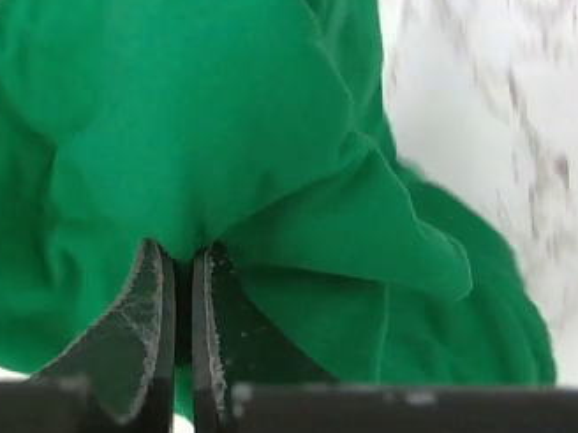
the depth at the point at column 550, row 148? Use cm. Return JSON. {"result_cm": 44.6}
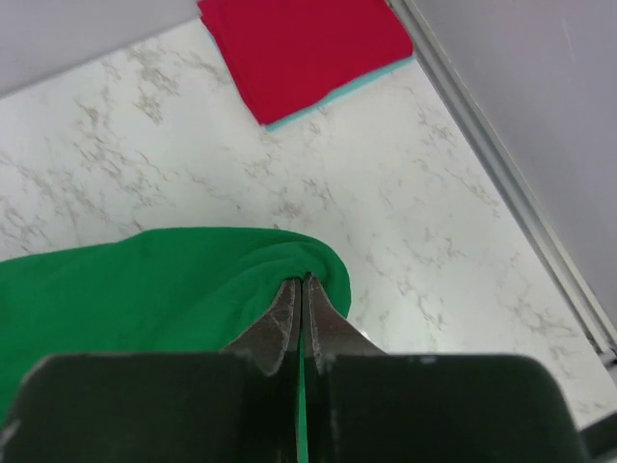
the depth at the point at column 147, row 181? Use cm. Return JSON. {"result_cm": 49.8}
